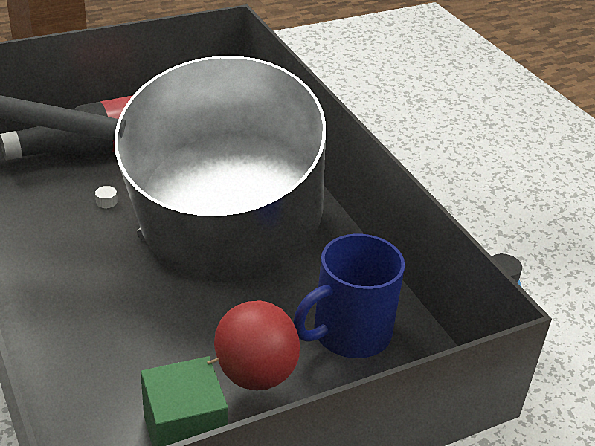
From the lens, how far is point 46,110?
2.806 ft

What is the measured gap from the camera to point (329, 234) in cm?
96.3

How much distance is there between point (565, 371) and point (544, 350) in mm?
29

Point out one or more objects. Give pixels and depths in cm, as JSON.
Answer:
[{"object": "block", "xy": [182, 401], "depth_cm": 70.1}, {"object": "cap", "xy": [105, 197], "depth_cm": 96.8}]

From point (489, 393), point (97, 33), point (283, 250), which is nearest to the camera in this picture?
point (489, 393)

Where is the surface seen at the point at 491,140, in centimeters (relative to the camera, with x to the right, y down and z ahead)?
(24.5, -10.4, 113.4)

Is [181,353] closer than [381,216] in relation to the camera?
Yes

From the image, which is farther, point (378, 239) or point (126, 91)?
point (126, 91)

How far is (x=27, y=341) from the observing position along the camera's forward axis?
0.816m

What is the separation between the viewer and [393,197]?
890 mm

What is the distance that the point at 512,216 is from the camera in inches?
39.88

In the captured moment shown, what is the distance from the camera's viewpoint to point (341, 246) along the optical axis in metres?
0.828

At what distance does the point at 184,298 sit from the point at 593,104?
225.6cm

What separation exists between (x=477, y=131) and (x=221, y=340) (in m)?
0.555

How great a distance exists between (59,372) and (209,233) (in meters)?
0.179

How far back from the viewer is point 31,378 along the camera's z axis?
78.3cm

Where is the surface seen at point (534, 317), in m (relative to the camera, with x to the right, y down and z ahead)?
(0.191, 0.076, 0.725)

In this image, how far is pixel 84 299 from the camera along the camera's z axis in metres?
0.863
